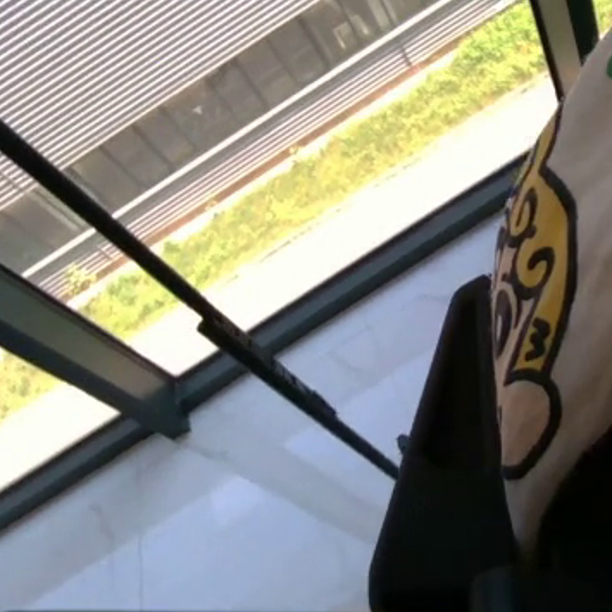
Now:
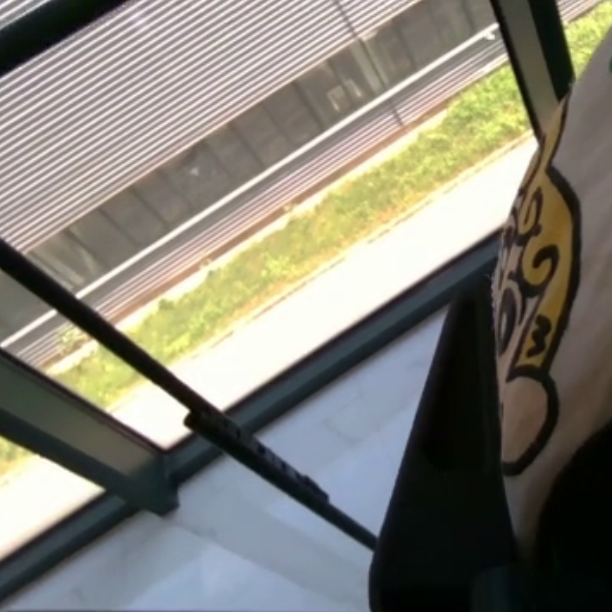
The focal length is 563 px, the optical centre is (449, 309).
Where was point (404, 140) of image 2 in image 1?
[412, 81]
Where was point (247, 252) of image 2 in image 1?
[252, 195]
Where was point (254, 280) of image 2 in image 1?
[259, 223]
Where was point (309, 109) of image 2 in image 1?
[315, 46]
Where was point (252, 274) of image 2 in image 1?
[257, 218]
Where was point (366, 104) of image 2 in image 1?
[373, 42]
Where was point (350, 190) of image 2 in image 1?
[356, 133]
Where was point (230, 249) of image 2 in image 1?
[235, 191]
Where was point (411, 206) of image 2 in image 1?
[418, 150]
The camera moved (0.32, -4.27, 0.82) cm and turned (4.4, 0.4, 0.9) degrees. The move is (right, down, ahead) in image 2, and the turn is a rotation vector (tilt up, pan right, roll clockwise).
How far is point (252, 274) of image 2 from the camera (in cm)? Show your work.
In image 1: (257, 218)
Lens distortion: small
Corrected for the turn = (257, 218) rotated by (-4.4, -0.4, -0.9) degrees = (253, 265)
Shift in y = 265 - 274 = -9 px, too small to triangulate
Depth by eye ≈ 211.4 cm
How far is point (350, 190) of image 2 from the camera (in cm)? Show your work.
In image 1: (356, 133)
Lens distortion: small
Corrected for the turn = (356, 133) rotated by (-4.4, -0.4, -0.9) degrees = (352, 181)
Shift in y = 181 - 190 = -9 px, too small to triangulate
Depth by eye ≈ 214.0 cm
